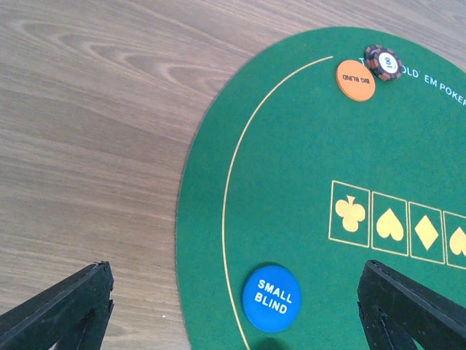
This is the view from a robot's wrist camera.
Q1. To swap the orange disc and the blue chip at pixel (271,291), which way should someone at the camera slide the blue chip at pixel (271,291), left or right? Format: JSON
A1. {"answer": "right"}

Q2. Suppose someone pokes the orange disc so it slides left in the picture; does it go toward the centre or away from the centre of the frame? Format: JSON
A2. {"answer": "toward the centre"}

Q3. If you index the photo as a matrix with rows counted from the top, does the orange disc sit in an earlier row than the blue chip at pixel (271,291)? Format: JSON
A3. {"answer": "yes"}

